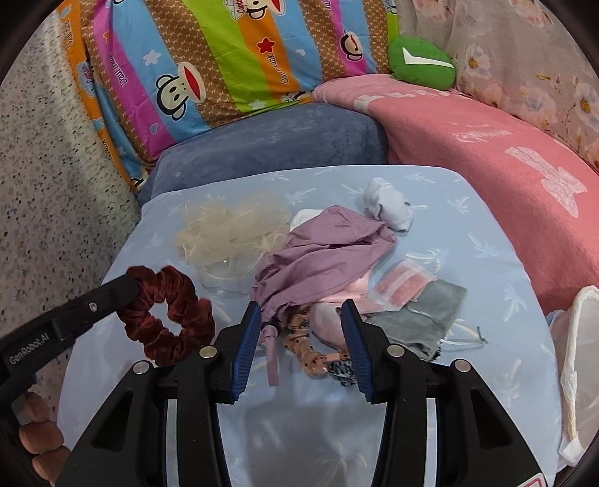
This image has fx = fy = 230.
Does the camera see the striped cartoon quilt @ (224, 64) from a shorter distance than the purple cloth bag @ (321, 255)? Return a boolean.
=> false
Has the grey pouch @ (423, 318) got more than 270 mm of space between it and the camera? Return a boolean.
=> false
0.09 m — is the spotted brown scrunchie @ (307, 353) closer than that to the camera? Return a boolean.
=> false
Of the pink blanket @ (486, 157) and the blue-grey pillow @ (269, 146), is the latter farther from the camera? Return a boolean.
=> true
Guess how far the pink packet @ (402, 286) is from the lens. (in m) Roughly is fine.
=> approximately 0.20 m
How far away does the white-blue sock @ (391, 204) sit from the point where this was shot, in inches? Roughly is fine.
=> approximately 10 in
